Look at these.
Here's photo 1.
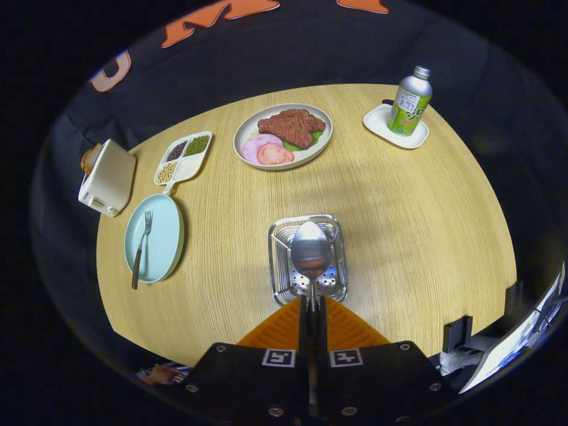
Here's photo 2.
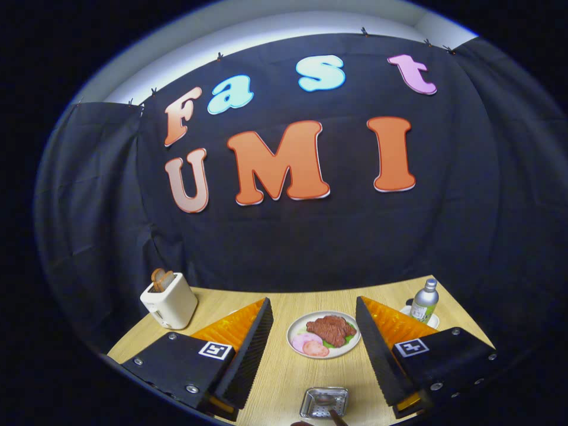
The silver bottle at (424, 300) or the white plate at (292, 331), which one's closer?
The silver bottle

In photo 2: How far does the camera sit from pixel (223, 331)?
8.8 centimetres

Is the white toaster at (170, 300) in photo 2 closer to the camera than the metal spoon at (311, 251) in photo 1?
No

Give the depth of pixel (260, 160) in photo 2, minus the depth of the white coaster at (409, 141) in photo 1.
38.1 centimetres

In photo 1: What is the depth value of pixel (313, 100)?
41.7 centimetres

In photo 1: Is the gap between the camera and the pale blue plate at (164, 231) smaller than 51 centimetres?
Yes

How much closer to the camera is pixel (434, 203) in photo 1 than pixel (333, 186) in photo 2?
39.1 centimetres

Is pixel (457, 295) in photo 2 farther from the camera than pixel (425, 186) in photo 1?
Yes

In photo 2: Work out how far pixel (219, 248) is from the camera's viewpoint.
89.7 centimetres

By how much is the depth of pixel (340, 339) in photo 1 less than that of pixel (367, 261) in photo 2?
62.0 centimetres

